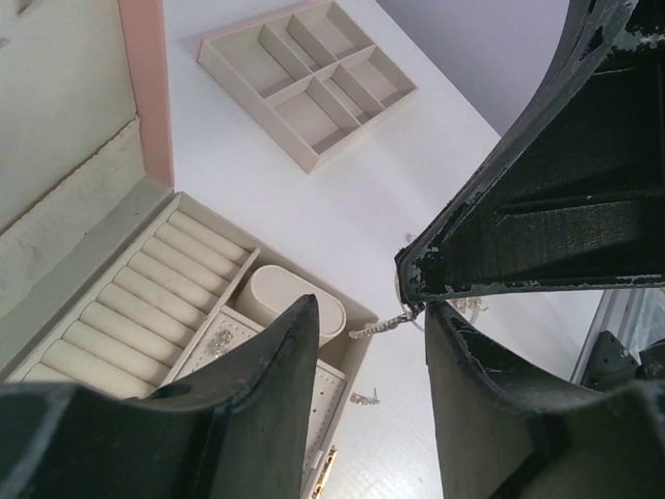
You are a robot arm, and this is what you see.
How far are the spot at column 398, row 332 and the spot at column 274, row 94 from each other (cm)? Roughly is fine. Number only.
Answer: 27
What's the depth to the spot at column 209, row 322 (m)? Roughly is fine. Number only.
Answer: 0.28
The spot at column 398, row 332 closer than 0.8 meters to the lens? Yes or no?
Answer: yes
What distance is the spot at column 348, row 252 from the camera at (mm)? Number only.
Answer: 451
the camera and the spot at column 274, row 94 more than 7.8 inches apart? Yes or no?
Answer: yes
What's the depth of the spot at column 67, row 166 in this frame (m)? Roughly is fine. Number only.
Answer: 0.23
